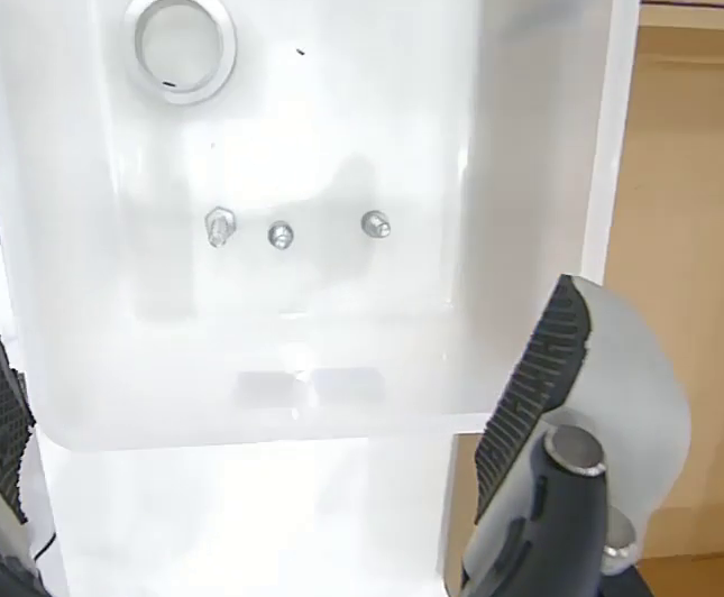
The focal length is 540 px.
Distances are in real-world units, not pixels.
Say how far pixel (375, 556) is from pixel (129, 5).
327 mm.

How much extra distance from the camera does pixel (92, 520) have compared with pixel (295, 55)?
59 mm.

Camera distance of pixel (129, 5)?
210 mm.

Distance from pixel (2, 278) to pixel (92, 520)?
399 mm.

closest to cam between pixel (315, 110) and pixel (2, 278)?
Pixel (315, 110).

What distance separates pixel (375, 556) from the camera?
337 mm.

How far back from the lens is pixel (562, 490)?
80 mm.

What distance is there between pixel (295, 55) and pixel (315, 110)?
26 mm.

